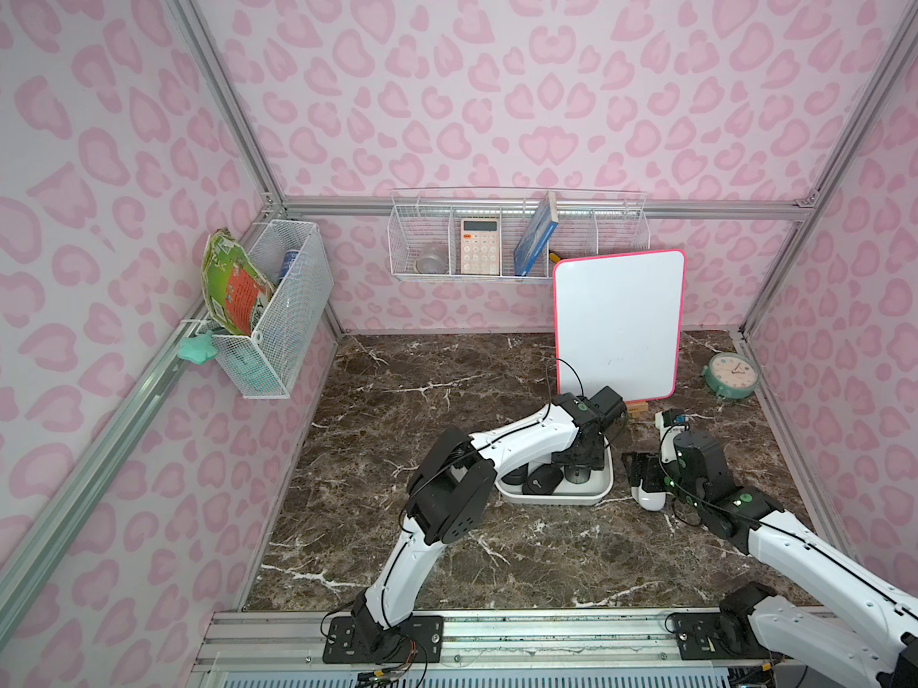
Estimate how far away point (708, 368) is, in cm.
109.7
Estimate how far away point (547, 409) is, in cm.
66.2
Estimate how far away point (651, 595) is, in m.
0.80
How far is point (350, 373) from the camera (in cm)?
114.5
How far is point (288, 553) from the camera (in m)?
0.85
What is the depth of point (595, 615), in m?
0.78
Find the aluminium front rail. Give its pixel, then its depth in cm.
(296, 641), 76.6 cm
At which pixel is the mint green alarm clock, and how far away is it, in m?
(729, 376), 1.090 m
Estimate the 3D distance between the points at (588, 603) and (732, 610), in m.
0.25
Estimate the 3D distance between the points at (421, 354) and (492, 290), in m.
0.26
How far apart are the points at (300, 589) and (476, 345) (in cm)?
68.9
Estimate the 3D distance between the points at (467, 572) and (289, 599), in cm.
33.2
